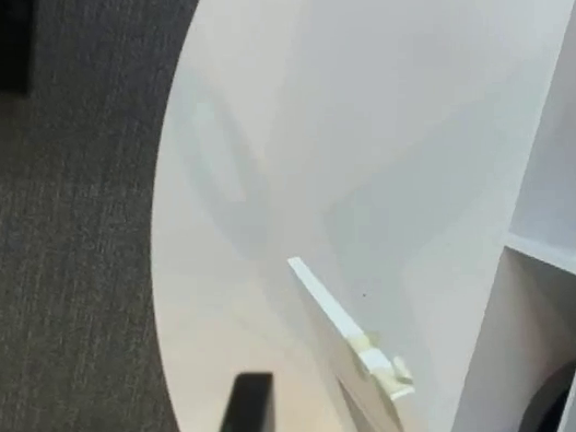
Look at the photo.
The estimated depth of pixel (18, 210) from the camera is 1304 millimeters.
Pixel (224, 135) is at a depth of 590 millimeters.
In this image, the depth of the round white desk located at (270, 90) is roughly 589 millimeters.
The depth of pixel (195, 336) is 614 millimeters.
From the look of it, pixel (223, 24) is 578 millimeters from the camera.
